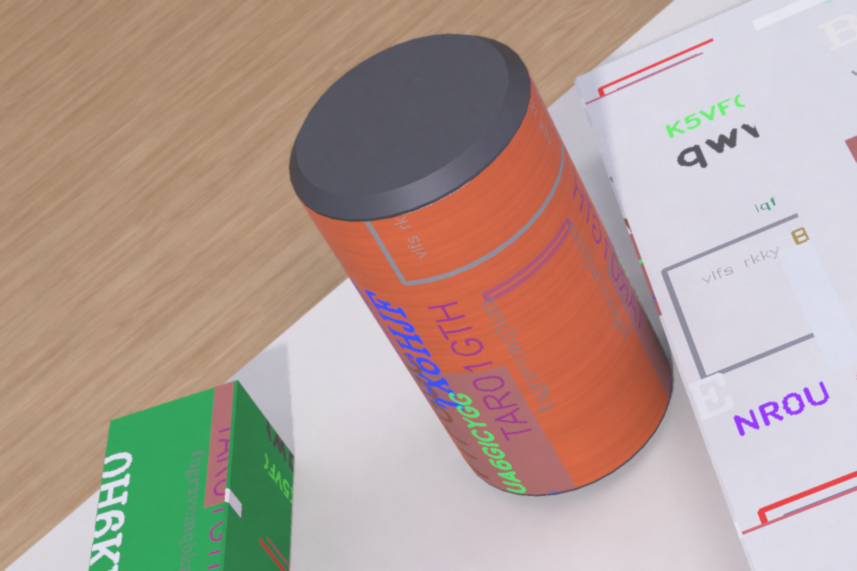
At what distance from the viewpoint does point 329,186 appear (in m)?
0.44

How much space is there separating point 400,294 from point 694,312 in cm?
8.6

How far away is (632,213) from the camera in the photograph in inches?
20.58

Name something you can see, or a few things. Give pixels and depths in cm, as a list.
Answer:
- can (484, 261): 44.2 cm

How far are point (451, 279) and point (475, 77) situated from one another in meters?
0.05

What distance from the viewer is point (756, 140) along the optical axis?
0.52 metres

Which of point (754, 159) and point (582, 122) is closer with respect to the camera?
point (754, 159)

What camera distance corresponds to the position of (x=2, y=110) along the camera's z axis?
252.0cm

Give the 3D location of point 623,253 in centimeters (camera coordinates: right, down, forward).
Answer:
(6.1, -1.0, 56.3)

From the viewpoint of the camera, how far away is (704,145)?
530 millimetres

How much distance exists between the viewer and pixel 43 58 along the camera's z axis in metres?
2.57

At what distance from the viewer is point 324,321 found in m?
0.60

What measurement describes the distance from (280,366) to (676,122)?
0.15 metres

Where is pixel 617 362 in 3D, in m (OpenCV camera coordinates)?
(0.051, 0.021, 0.482)

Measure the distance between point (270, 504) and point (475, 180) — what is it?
5.81 inches

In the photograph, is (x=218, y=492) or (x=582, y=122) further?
(x=582, y=122)

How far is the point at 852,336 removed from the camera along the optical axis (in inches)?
18.02

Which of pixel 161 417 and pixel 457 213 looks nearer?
pixel 457 213
